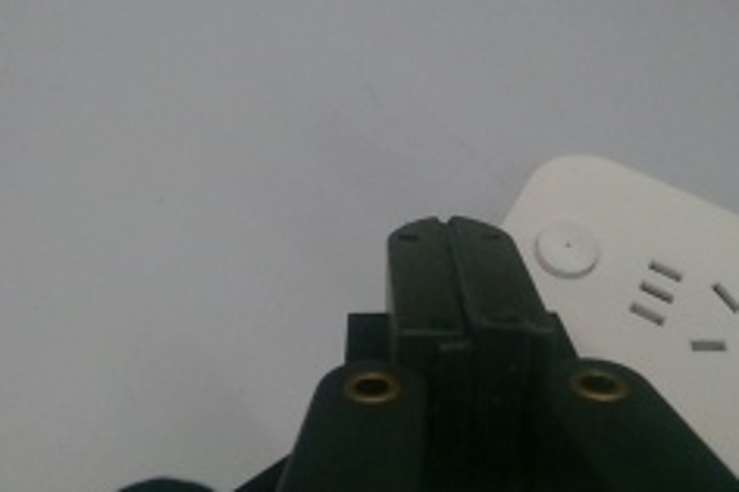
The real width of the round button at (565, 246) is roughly 1.4 centimeters.
